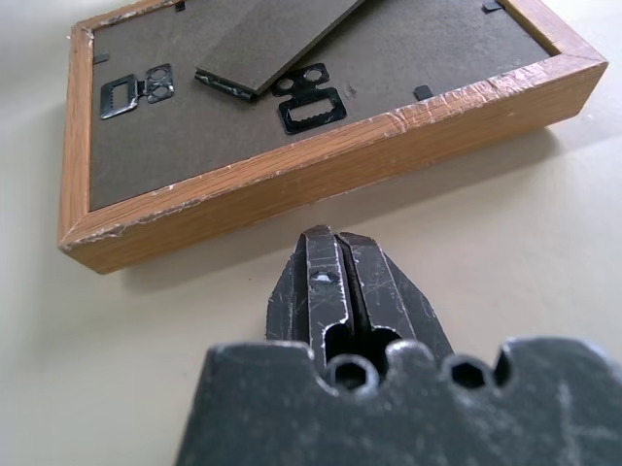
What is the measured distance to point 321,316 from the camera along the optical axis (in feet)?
0.211

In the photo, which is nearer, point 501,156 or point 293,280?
point 293,280

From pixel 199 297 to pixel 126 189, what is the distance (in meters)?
0.041

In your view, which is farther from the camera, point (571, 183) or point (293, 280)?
point (571, 183)

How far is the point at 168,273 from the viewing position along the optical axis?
0.131 metres

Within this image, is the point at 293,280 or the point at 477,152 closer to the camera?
the point at 293,280

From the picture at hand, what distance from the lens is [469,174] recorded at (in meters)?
0.125

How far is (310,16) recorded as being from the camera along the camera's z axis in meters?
0.139

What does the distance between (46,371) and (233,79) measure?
4.36 inches

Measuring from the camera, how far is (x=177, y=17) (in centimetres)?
17.1

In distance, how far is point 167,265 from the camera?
5.17 inches

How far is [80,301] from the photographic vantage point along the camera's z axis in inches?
5.08

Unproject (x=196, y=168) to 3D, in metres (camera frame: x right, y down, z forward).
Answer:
(-0.033, -0.019, 0.116)

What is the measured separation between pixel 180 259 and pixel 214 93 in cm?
5.9

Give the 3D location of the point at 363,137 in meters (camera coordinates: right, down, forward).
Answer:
(0.016, -0.027, 0.108)

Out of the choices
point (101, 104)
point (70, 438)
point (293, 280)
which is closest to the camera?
point (293, 280)

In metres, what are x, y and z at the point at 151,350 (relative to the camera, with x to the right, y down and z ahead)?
(-0.048, 0.036, 0.117)

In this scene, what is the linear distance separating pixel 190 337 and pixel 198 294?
0.046 feet

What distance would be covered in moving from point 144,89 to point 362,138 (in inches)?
3.50

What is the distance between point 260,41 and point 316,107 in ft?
0.127

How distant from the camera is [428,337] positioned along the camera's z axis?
63 mm

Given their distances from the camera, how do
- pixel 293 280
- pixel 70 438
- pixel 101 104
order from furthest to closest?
1. pixel 101 104
2. pixel 70 438
3. pixel 293 280

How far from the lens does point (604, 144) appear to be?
127 mm
